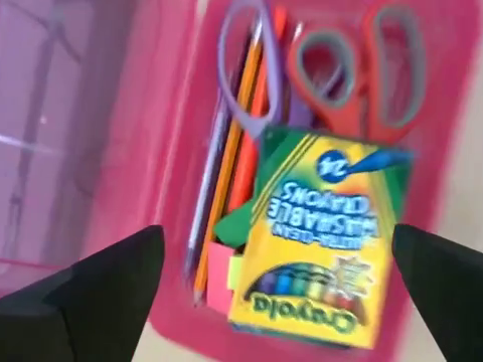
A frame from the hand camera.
(1) At which pixel can you see a crayon box, and how far away, in inches? Don't guess: give "skip" if it isn't shown.
Solution: (324, 241), 6.0 inches
